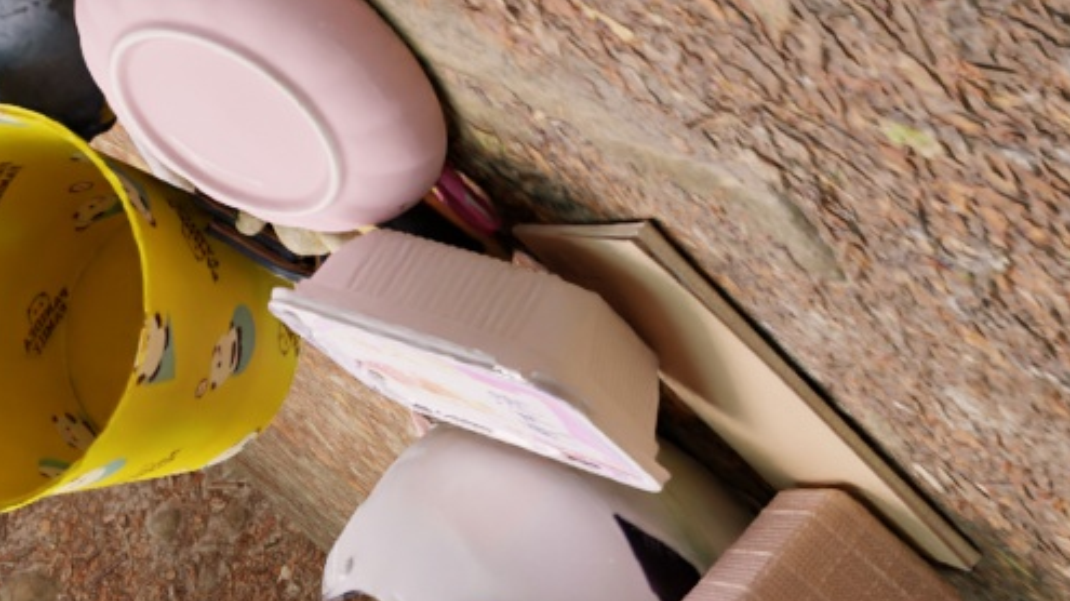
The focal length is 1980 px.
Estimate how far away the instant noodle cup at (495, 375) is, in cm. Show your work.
Endpoints: (272, 292), (656, 426)
True span ~ 19.0 cm
Apparent span = sqrt((656 - 272)**2 + (426 - 292)**2) = 407 px
Depth = focal length * true span / apparent span = 1980 * 19.0 / 407 = 92.4 cm
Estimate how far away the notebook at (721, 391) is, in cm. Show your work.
Endpoints: (603, 223), (942, 565)
True span ~ 21.7 cm
Apparent span = sqrt((942 - 603)**2 + (565 - 223)**2) = 482 px
Depth = focal length * true span / apparent span = 1980 * 21.7 / 482 = 89.1 cm
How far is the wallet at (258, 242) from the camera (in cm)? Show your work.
Endpoints: (189, 196), (314, 271)
True span ~ 8.7 cm
Apparent span = sqrt((314 - 189)**2 + (271 - 196)**2) = 146 px
Depth = focal length * true span / apparent span = 1980 * 8.7 / 146 = 118.0 cm
